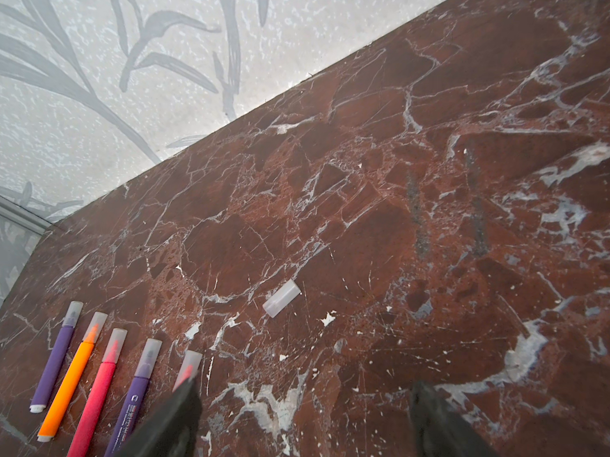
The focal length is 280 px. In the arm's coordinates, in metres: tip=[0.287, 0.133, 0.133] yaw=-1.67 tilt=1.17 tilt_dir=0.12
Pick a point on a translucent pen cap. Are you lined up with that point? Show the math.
Translucent pen cap: at (147, 361)
Spot straight below the gripper: (389, 423)
Gap right in the picture: about -0.243 m
Gap up in the picture: about 0.059 m
Picture right, in the arm's axes = (cos(yaw), sin(yaw)) = (cos(-1.67), sin(-1.67)) = (-0.099, -0.995)
Picture up, in the arm's axes = (-sin(yaw), cos(yaw)) = (0.995, -0.099)
Move = gap right * picture right + gap up * picture up = -0.243 * (-0.099, -0.995) + 0.059 * (0.995, -0.099) = (0.083, 0.236) m
Target = tip + move = (0.287, 0.133) + (0.083, 0.236) = (0.370, 0.369) m
Length of the move = sqrt(0.083^2 + 0.236^2) = 0.250 m
Lined up (within 0.02 m)? 0.250 >= 0.02, so no
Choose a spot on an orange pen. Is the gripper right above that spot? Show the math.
Orange pen: at (49, 429)
Spot straight below the gripper: (389, 423)
Gap right in the picture: about -0.373 m
Gap up in the picture: about 0.005 m (measured in the arm's xy plane; from this camera angle, the point appears below the landing spot)
Picture right, in the arm's axes = (cos(yaw), sin(yaw)) = (cos(-1.67), sin(-1.67)) = (-0.099, -0.995)
Picture up, in the arm's axes = (-sin(yaw), cos(yaw)) = (0.995, -0.099)
Move = gap right * picture right + gap up * picture up = -0.373 * (-0.099, -0.995) + 0.005 * (0.995, -0.099) = (0.042, 0.371) m
Target = tip + move = (0.287, 0.133) + (0.042, 0.371) = (0.329, 0.504) m
Length of the move = sqrt(0.042^2 + 0.371^2) = 0.373 m
Lined up (within 0.02 m)? 0.373 >= 0.02, so no
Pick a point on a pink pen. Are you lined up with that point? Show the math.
Pink pen: at (103, 383)
Spot straight below the gripper: (389, 423)
Gap right in the picture: about -0.307 m
Gap up in the picture: about 0.044 m
Picture right, in the arm's axes = (cos(yaw), sin(yaw)) = (cos(-1.67), sin(-1.67)) = (-0.099, -0.995)
Picture up, in the arm's axes = (-sin(yaw), cos(yaw)) = (0.995, -0.099)
Move = gap right * picture right + gap up * picture up = -0.307 * (-0.099, -0.995) + 0.044 * (0.995, -0.099) = (0.074, 0.301) m
Target = tip + move = (0.287, 0.133) + (0.074, 0.301) = (0.361, 0.434) m
Length of the move = sqrt(0.074^2 + 0.301^2) = 0.310 m
Lined up (within 0.02 m)? 0.310 >= 0.02, so no
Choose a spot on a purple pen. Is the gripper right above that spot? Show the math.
Purple pen: at (46, 385)
Spot straight below the gripper: (389, 423)
Gap right in the picture: about -0.420 m
Gap up in the picture: about 0.050 m
Picture right, in the arm's axes = (cos(yaw), sin(yaw)) = (cos(-1.67), sin(-1.67)) = (-0.099, -0.995)
Picture up, in the arm's axes = (-sin(yaw), cos(yaw)) = (0.995, -0.099)
Move = gap right * picture right + gap up * picture up = -0.420 * (-0.099, -0.995) + 0.050 * (0.995, -0.099) = (0.091, 0.413) m
Target = tip + move = (0.287, 0.133) + (0.091, 0.413) = (0.378, 0.546) m
Length of the move = sqrt(0.091^2 + 0.413^2) = 0.423 m
Lined up (within 0.02 m)? 0.423 >= 0.02, so no
